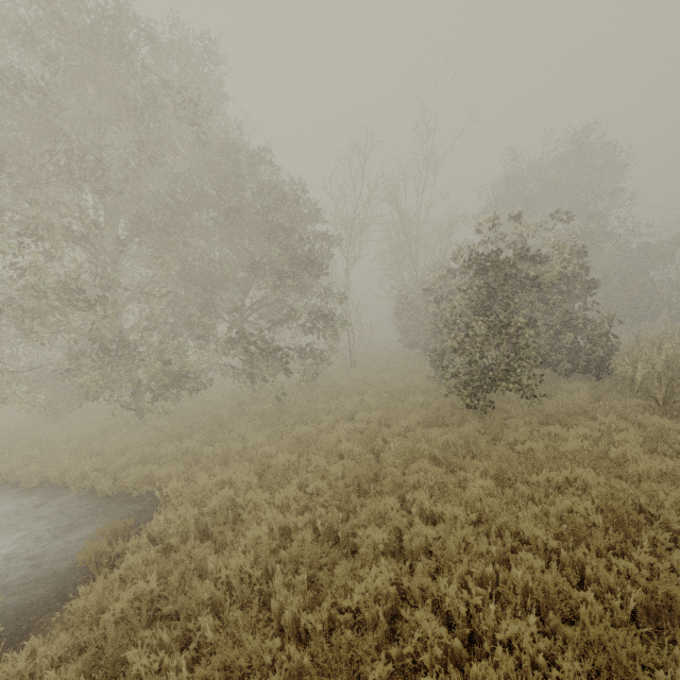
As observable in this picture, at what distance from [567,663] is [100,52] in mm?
16559

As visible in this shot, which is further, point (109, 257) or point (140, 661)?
point (109, 257)

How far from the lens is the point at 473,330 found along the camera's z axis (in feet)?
32.3

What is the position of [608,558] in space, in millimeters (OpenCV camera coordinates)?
(3551, 2890, 4500)

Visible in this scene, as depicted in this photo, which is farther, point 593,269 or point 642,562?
point 593,269

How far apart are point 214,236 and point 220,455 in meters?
9.33

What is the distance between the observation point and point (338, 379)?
63.3 feet

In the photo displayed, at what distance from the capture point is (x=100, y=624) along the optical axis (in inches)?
167

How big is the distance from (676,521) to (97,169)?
15015 millimetres

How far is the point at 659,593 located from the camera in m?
3.62

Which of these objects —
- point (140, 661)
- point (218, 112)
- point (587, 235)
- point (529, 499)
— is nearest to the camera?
point (140, 661)

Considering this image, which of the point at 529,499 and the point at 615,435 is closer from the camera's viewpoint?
the point at 529,499

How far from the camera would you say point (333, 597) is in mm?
4230

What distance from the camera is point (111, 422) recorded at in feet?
46.4

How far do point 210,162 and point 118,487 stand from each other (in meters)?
11.7

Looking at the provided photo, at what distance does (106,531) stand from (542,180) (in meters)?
26.7

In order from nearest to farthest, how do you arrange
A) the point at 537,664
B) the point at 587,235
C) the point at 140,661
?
1. the point at 537,664
2. the point at 140,661
3. the point at 587,235

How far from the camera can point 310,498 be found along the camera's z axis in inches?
287

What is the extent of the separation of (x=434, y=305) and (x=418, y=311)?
7.48m

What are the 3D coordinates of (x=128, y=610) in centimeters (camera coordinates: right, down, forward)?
(-289, 369, 464)

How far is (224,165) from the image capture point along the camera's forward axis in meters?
13.3

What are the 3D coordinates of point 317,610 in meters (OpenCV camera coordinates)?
(-0.28, 3.35, 4.21)

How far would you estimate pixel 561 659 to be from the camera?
10.3ft
